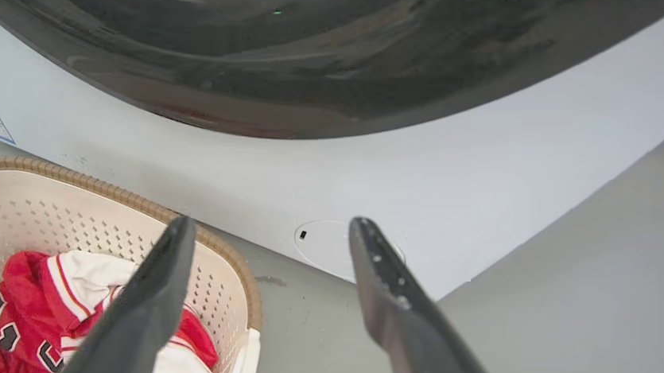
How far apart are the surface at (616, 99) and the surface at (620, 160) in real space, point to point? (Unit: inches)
about 1.9 in
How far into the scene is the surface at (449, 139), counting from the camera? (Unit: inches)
about 11.0 in
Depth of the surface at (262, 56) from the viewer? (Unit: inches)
about 9.2 in
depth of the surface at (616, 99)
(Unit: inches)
about 9.3 in
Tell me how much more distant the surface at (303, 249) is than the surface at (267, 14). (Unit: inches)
about 8.8 in
